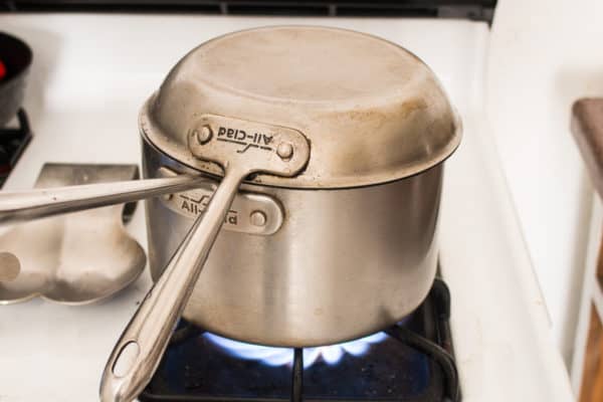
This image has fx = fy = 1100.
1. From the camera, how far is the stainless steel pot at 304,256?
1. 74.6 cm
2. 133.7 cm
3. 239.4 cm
1
